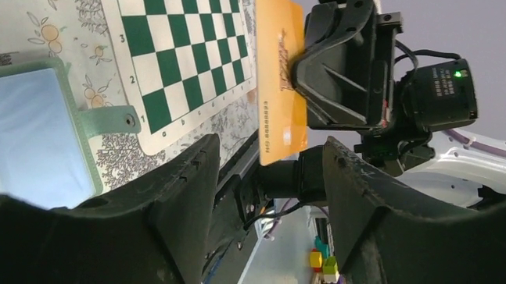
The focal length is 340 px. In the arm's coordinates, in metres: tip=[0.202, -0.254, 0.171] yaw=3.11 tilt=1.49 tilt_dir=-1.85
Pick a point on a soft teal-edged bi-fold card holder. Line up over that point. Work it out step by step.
Soft teal-edged bi-fold card holder: at (17, 131)
Spot straight below the gripper: (21, 167)
Error right in the image ≈ -0.010 m
Error up in the image ≈ 0.019 m
Image right, in the arm's axes = (cos(yaw), sin(yaw)) = (cos(3.11), sin(3.11)) = (-1.000, 0.032)
Image up, in the arm's axes = (-sin(yaw), cos(yaw)) = (-0.032, -1.000)
Move = error right × image right + error up × image up = -0.010 × (-1.000, 0.032) + 0.019 × (-0.032, -1.000) = (0.009, -0.019) m
Goal = tip + move = (0.202, -0.254) + (0.009, -0.019) = (0.211, -0.273) m
Distance to move = √(0.009² + (-0.019)²) = 0.021 m
Lined up to begin with (within 0.02 m)? 0.021 ≥ 0.02, so no
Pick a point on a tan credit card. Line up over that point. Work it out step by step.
Tan credit card: at (280, 18)
Spot straight below the gripper: (21, 167)
Error right in the image ≈ -0.001 m
Error up in the image ≈ 0.066 m
Image right, in the arm's axes = (cos(yaw), sin(yaw)) = (cos(3.11), sin(3.11)) = (-1.000, 0.032)
Image up, in the arm's axes = (-sin(yaw), cos(yaw)) = (-0.032, -1.000)
Move = error right × image right + error up × image up = -0.001 × (-1.000, 0.032) + 0.066 × (-0.032, -1.000) = (-0.001, -0.066) m
Goal = tip + move = (0.202, -0.254) + (-0.001, -0.066) = (0.201, -0.320) m
Distance to move = √((-0.001)² + (-0.066)²) = 0.066 m
Lined up to begin with (within 0.02 m)? 0.066 ≥ 0.02, so no
